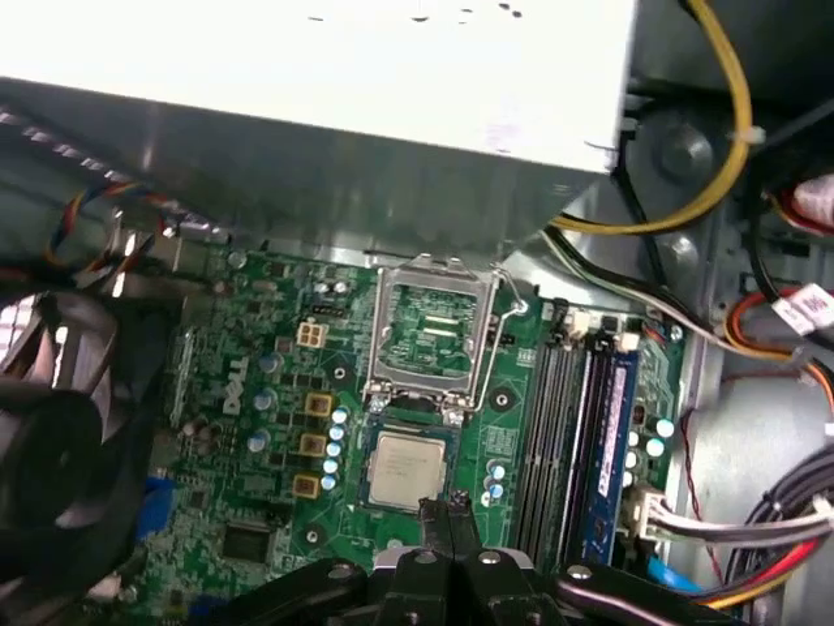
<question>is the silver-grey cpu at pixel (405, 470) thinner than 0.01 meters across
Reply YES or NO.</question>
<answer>NO</answer>
